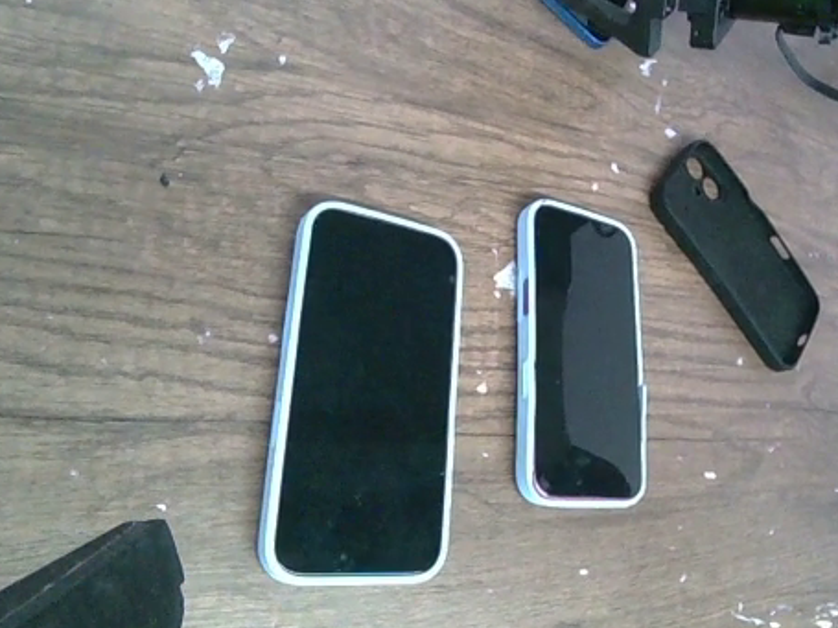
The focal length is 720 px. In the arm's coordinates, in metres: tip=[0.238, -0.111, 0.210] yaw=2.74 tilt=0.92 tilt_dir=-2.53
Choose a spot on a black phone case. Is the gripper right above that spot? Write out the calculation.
Black phone case: at (726, 234)
Where the gripper would land: (192, 538)
Offset right in the image ≈ 0.301 m
Offset up in the image ≈ 0.180 m
Image right, in the arm's axes = (cos(yaw), sin(yaw)) = (cos(2.74), sin(2.74)) = (-0.920, 0.391)
Image up, in the arm's axes = (-sin(yaw), cos(yaw)) = (-0.391, -0.920)
Move = offset right × image right + offset up × image up = 0.301 × (-0.920, 0.391) + 0.180 × (-0.391, -0.920) = (-0.347, -0.048) m
Target = tip + move = (0.238, -0.111) + (-0.347, -0.048) = (-0.109, -0.159) m
Distance to move = √((-0.347)² + (-0.048)²) = 0.350 m
Lined up (within 0.02 m)? 0.350 ≥ 0.02, so no
